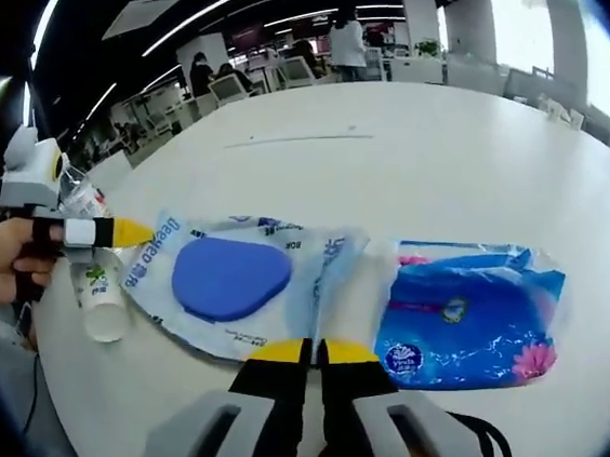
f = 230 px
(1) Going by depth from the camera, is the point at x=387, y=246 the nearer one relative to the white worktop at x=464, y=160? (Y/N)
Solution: Y.
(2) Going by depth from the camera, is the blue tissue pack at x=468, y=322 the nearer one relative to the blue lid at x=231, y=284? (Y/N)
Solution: Y.
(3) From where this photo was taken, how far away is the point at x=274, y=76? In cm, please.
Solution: I'd say 297.9 centimetres.
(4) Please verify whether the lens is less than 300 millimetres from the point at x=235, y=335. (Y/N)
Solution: Y.
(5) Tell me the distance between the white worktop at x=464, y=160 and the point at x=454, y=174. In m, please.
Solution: Estimated: 0.049 metres.
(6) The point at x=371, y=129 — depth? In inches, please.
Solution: Its depth is about 13.7 inches.
